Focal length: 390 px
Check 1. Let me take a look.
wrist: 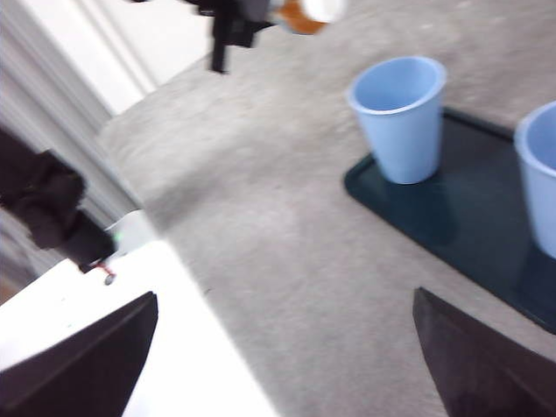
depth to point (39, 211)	43.3 cm
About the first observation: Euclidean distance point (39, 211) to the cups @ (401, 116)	38.4 cm
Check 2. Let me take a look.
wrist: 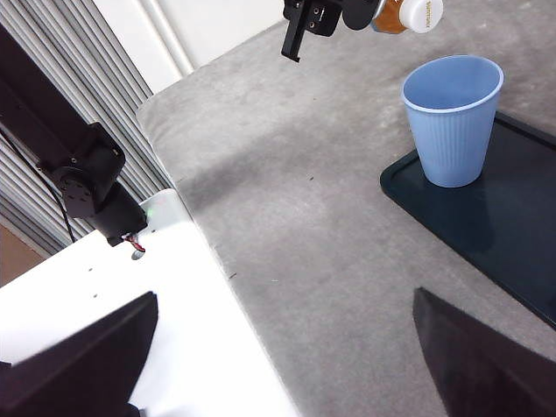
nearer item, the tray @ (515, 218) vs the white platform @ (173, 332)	the tray
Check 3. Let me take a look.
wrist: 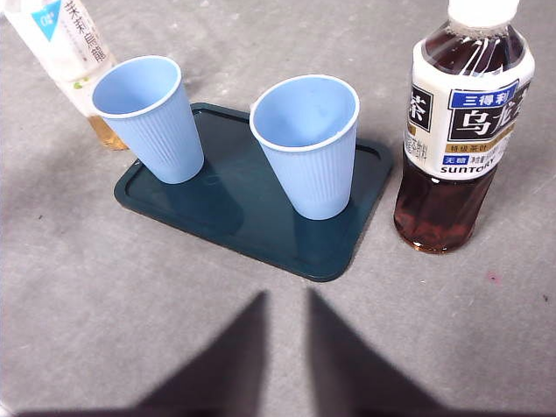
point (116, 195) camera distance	42.8 cm
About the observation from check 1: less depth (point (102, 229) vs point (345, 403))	point (345, 403)
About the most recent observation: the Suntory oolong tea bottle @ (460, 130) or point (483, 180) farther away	point (483, 180)
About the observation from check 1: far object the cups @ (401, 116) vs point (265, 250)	point (265, 250)
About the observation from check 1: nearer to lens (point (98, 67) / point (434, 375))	point (434, 375)
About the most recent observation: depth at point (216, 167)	43.1 cm
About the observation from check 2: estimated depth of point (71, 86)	120.4 cm
